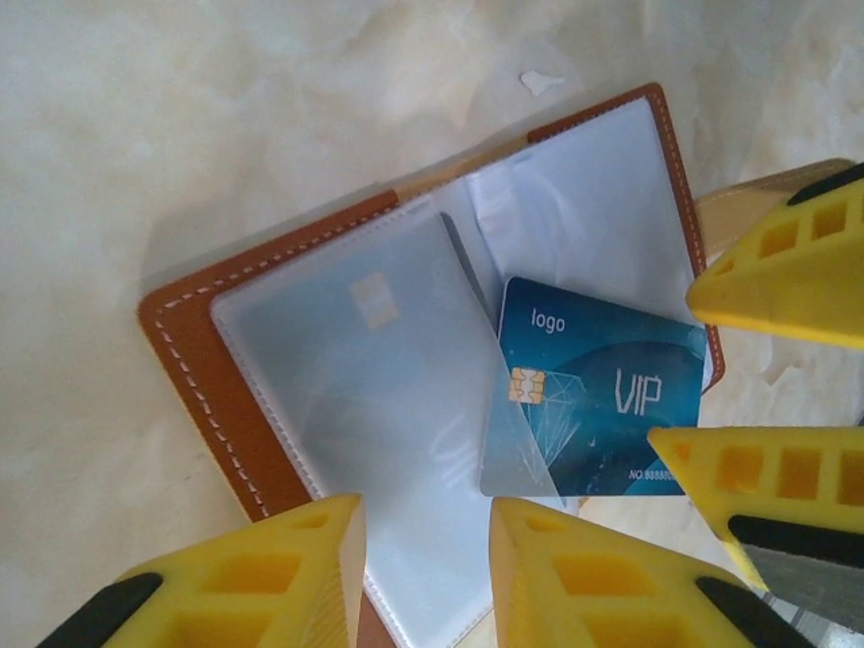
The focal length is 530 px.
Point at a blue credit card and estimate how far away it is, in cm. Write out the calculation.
Pixel: (604, 371)
Edge pixels: (581, 494), (608, 303)
Span in the image = √((608 - 581)² + (494 - 303)²) = 193 px
Actual span ≈ 5.4 cm
Distance = focal length × actual span / span in the image = 530 × 5.4 / 193 = 14.8 cm
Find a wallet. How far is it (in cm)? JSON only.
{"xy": [331, 357], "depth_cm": 10.9}
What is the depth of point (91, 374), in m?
0.092
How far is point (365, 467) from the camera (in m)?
0.114
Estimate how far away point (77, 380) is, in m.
0.091
